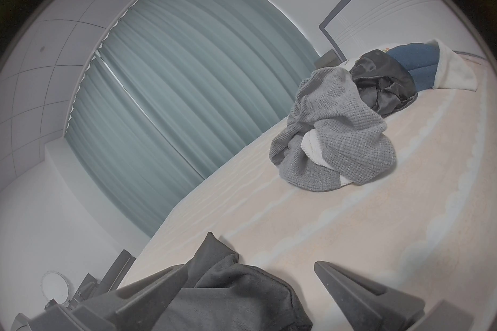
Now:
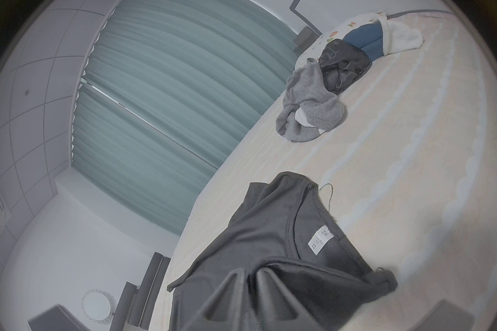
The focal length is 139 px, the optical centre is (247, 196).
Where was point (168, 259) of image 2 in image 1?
[133, 261]
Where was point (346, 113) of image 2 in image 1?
[396, 160]
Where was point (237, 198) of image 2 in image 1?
[197, 238]
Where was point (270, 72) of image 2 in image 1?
[283, 89]
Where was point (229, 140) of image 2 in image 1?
[224, 152]
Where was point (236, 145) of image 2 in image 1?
[228, 159]
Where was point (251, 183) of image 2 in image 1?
[209, 234]
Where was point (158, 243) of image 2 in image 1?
[130, 241]
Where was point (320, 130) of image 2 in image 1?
[343, 179]
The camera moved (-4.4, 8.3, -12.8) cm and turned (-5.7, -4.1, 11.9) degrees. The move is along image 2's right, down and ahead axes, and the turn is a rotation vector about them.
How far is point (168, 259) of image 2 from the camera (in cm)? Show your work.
Match in image 1: (133, 261)
Lens distortion: too large to triangulate
Depth ≈ 201.1 cm
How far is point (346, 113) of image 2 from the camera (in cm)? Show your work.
Match in image 1: (396, 160)
Lens distortion: too large to triangulate
Depth ≈ 21.2 cm
